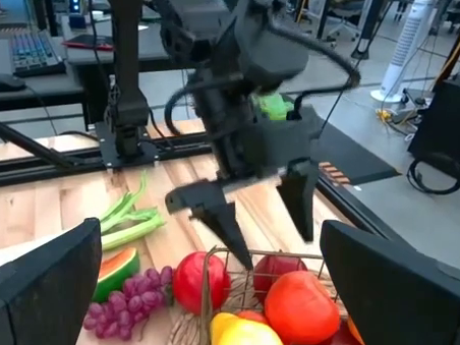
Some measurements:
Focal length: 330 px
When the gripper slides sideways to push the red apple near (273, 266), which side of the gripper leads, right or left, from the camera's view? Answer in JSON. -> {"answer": "right"}
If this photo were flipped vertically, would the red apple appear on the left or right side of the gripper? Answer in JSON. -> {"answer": "right"}
